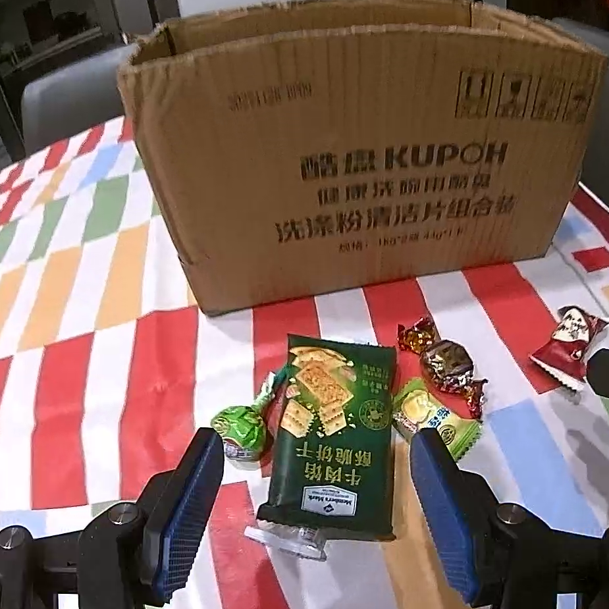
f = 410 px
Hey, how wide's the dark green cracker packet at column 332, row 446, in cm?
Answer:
Approx. 4.7 centimeters
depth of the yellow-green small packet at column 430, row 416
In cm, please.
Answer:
Approx. 17.0 centimeters
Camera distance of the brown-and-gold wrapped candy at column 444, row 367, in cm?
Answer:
Approx. 18.4 centimeters
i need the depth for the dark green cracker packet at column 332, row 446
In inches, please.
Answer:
Approx. 6.0 inches
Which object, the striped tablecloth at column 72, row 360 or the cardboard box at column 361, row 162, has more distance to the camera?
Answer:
The striped tablecloth
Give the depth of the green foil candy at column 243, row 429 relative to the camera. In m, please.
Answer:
Approx. 0.168 meters
